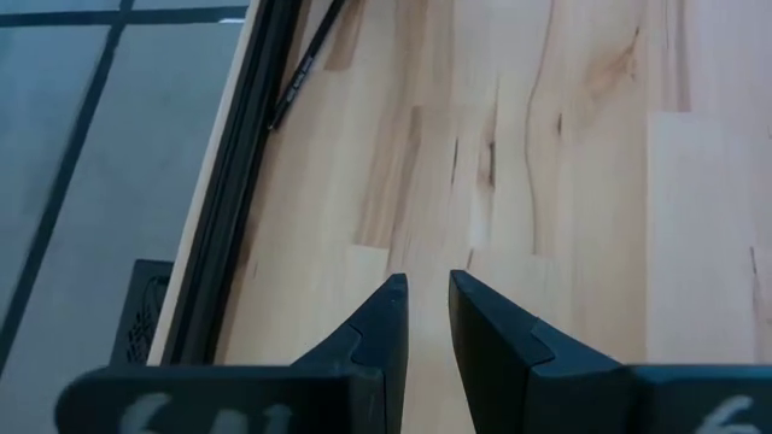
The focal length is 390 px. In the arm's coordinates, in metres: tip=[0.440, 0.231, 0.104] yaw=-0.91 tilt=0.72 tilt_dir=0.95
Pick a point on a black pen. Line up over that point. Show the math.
Black pen: at (302, 72)
Where the gripper would land: (457, 321)
Gap right in the picture ≈ -0.091 m
Gap up in the picture ≈ 0.162 m
Picture right, in the arm's axes = (cos(yaw), sin(yaw)) = (cos(-0.91), sin(-0.91)) = (0.614, -0.790)
Picture up, in the arm's axes = (-sin(yaw), cos(yaw)) = (0.790, 0.614)
Move = gap right × picture right + gap up × picture up = -0.091 × (0.614, -0.790) + 0.162 × (0.790, 0.614) = (0.072, 0.171) m
Goal = tip + move = (0.440, 0.231) + (0.072, 0.171) = (0.512, 0.402) m
Distance to move = √(0.072² + 0.171²) = 0.186 m
Lined up before moving (within 0.02 m)? 0.186 ≥ 0.02, so no
